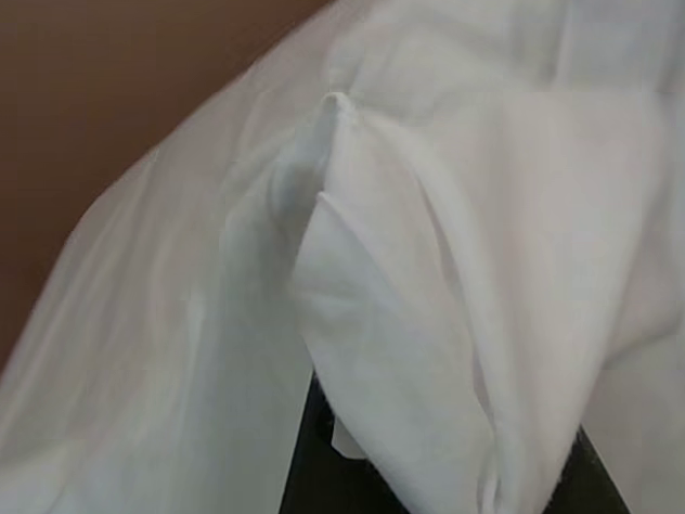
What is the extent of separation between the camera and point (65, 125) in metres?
2.394

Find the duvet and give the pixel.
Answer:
[473, 242]

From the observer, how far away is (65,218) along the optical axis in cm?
256.1

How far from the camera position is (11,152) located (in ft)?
8.004

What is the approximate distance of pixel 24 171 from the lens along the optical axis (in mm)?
2493

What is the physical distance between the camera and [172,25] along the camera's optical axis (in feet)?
7.319

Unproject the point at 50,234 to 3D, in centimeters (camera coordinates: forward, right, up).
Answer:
(263.2, -107.9, 7.9)

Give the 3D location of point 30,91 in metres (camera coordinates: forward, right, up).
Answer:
(2.309, -1.004, 0.530)

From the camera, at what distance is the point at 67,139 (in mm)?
2430

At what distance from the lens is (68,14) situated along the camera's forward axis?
217.1cm

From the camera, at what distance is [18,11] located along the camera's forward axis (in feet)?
7.048
